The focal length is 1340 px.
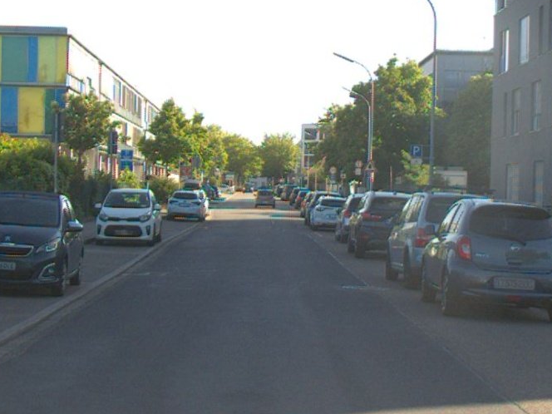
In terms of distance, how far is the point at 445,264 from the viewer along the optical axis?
18.0 metres

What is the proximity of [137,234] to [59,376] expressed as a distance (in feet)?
83.4

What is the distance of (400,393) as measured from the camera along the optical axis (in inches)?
407

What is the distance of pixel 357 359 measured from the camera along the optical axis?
40.8 feet

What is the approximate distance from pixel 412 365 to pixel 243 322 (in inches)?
149

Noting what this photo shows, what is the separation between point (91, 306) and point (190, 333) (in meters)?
4.11

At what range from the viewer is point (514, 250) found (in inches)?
684

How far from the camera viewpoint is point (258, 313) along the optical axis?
1678 centimetres

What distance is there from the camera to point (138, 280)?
23666 mm

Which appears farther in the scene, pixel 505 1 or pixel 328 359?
pixel 505 1

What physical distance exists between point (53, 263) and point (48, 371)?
8143mm

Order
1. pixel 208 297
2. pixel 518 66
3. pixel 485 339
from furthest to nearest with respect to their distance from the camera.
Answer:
pixel 518 66
pixel 208 297
pixel 485 339

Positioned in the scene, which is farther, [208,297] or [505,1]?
[505,1]

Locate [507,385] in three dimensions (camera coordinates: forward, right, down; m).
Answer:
(11.06, 1.91, 1.40)

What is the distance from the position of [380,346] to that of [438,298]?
7212mm

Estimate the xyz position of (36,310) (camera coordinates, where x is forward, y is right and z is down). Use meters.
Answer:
(17.17, -3.05, 1.26)

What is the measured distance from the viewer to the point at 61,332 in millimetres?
14751

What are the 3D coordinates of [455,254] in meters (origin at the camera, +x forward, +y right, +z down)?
(17.45, 2.34, 0.59)

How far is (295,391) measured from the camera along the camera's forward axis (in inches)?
415

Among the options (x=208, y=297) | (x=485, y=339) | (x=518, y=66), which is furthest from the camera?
(x=518, y=66)

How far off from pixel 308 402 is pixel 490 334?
586 centimetres

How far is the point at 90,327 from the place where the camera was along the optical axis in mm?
15428
